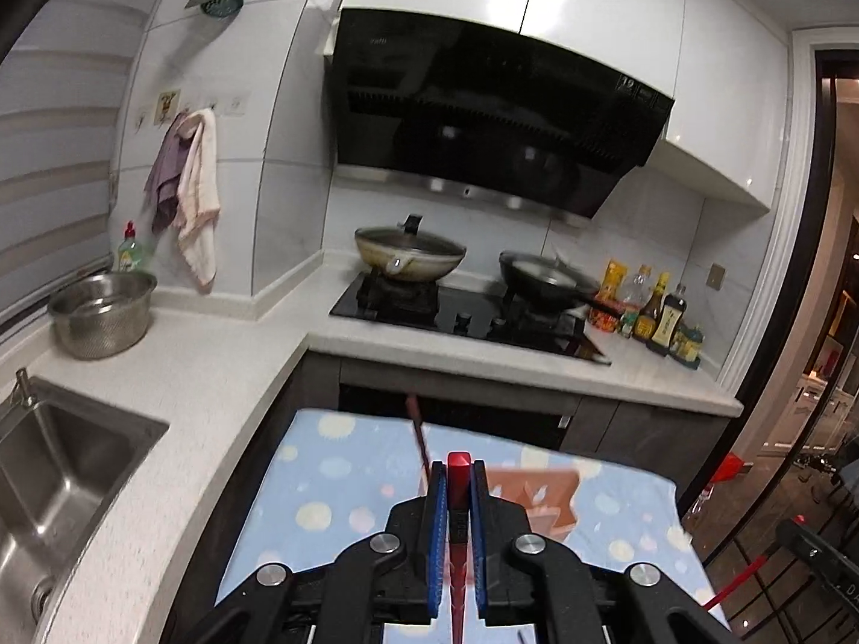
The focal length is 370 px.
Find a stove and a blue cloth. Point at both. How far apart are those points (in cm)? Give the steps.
Stove: at (401, 308), depth ≈ 97.7 cm
Blue cloth: at (337, 472), depth ≈ 50.8 cm
Offset across the image ≈ 31.9 cm
Depth offset = 97.7 - 50.8 = 46.9 cm
Distance = √(offset across the image² + depth offset²) = √(31.9² + 46.9²) = 56.7 cm
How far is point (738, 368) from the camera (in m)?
1.001
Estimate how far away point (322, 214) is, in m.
1.129
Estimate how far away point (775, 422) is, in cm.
190.1
